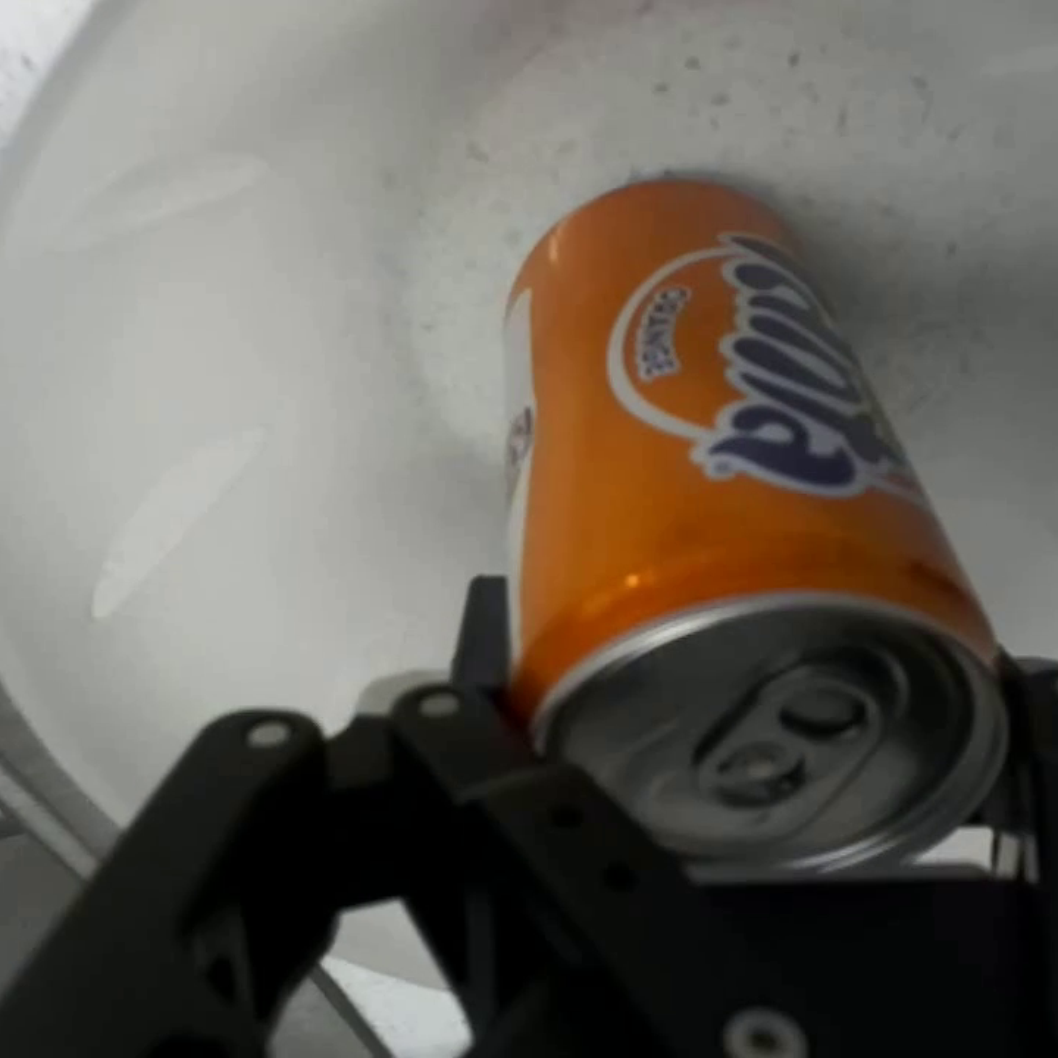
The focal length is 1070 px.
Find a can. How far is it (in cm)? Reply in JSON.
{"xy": [753, 641], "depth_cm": 11.8}
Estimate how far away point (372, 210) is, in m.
0.189
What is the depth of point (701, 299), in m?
0.153
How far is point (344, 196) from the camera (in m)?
0.187
